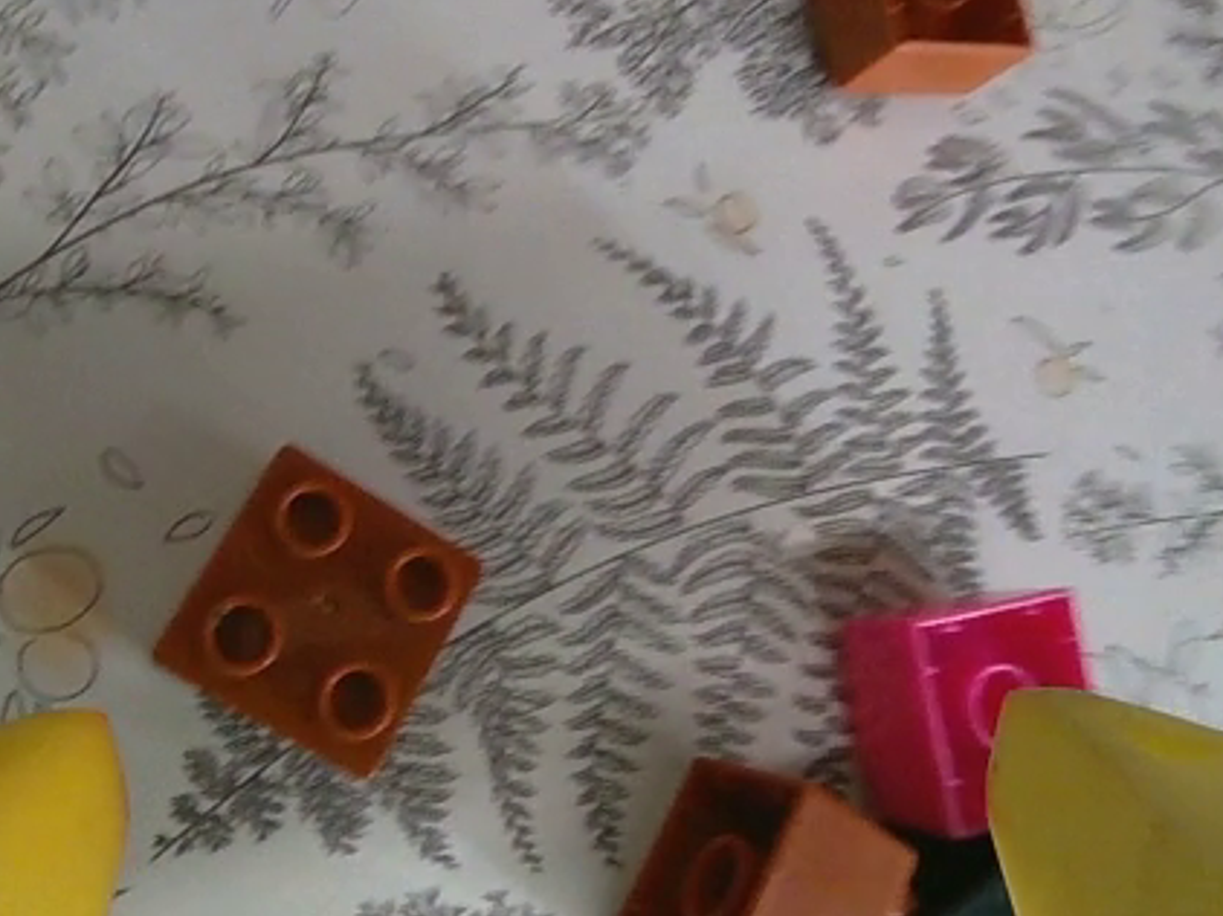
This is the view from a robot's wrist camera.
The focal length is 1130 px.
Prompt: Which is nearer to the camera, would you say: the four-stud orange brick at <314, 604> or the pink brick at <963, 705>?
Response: the four-stud orange brick

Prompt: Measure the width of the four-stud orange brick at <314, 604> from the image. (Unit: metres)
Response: 0.031 metres

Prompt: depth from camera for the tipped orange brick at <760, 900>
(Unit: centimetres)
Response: 14.1 centimetres

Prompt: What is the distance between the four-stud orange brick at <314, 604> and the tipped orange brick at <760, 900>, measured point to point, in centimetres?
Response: 6.7 centimetres

